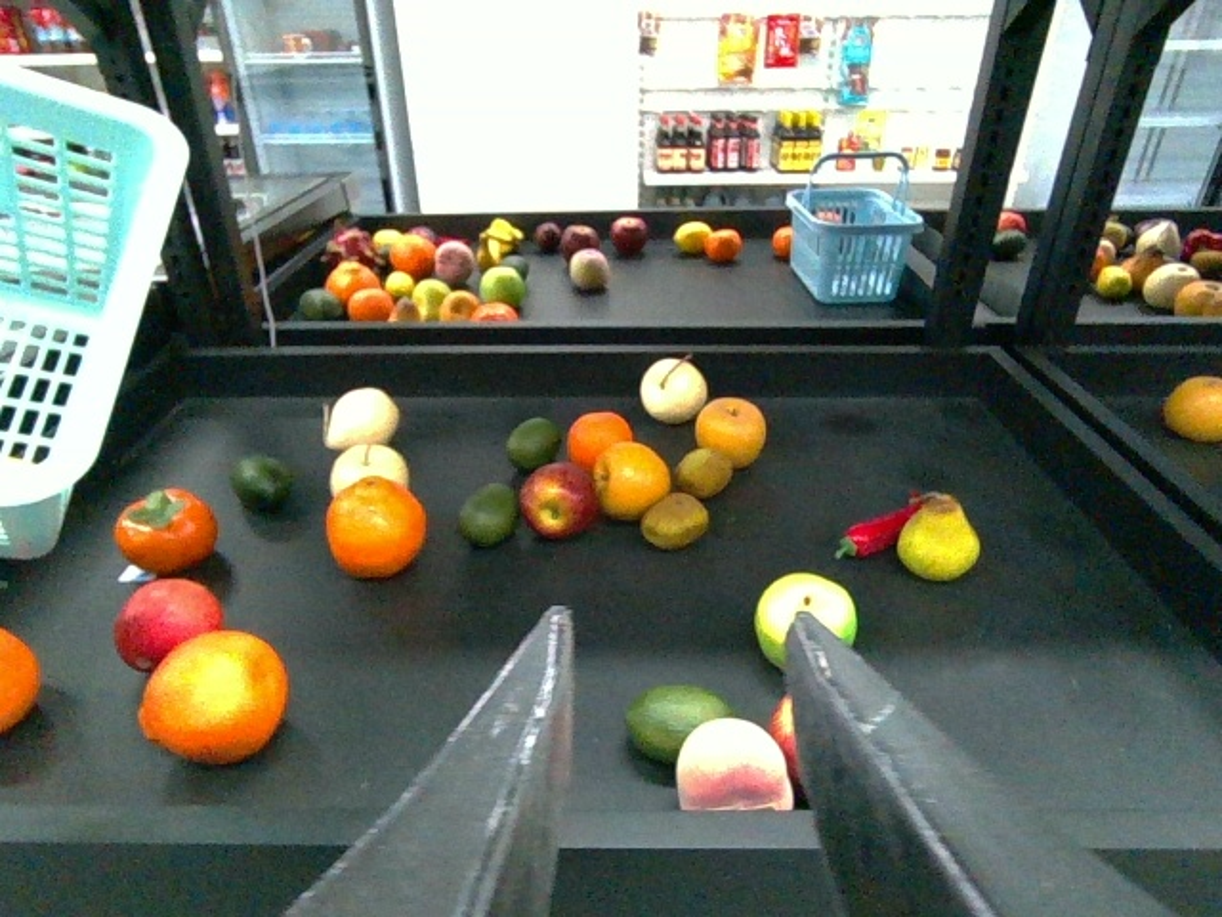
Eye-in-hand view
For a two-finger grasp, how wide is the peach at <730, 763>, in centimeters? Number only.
7
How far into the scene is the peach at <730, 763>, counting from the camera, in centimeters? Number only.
50
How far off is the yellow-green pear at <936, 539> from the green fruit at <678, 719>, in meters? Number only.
0.34
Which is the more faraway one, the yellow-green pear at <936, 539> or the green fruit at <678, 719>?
yellow-green pear
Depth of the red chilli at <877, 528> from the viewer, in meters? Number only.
0.79
